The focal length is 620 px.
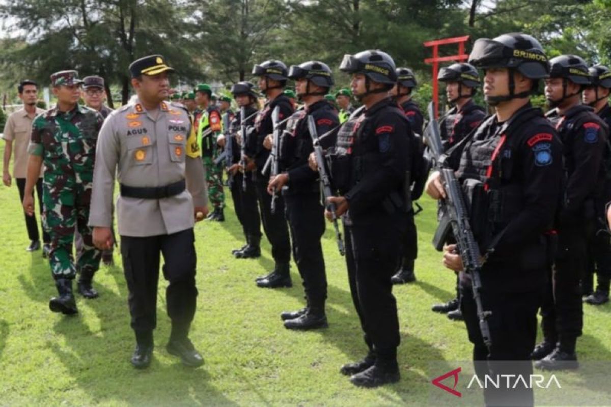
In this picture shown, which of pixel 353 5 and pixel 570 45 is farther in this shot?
pixel 353 5

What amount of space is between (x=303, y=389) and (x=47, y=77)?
86.5ft

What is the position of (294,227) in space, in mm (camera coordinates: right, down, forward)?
(-105, 221, 5652)

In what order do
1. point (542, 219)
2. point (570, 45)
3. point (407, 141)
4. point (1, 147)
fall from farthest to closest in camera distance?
point (1, 147) → point (570, 45) → point (407, 141) → point (542, 219)

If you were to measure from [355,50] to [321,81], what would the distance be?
57.2 ft

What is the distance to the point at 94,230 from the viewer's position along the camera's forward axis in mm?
4602

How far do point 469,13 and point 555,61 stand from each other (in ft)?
64.8

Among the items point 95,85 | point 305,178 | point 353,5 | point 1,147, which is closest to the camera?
point 305,178

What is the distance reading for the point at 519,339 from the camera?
3191 mm

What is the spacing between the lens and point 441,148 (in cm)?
359

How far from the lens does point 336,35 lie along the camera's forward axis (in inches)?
944

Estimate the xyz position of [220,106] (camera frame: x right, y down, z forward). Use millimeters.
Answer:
(-1692, -1946, 12328)

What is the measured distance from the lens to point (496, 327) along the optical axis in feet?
10.5

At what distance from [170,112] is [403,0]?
63.1 feet

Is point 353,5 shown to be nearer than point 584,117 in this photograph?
No

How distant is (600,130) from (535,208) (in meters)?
2.06

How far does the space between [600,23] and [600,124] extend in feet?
35.7

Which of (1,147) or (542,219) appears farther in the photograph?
(1,147)

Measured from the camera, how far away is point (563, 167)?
3129mm

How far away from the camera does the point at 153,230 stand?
4574mm

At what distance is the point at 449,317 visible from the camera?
5.82 m

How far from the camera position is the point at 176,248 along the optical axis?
463 centimetres

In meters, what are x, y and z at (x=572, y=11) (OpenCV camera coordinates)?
(9.31, -6.69, 21.55)
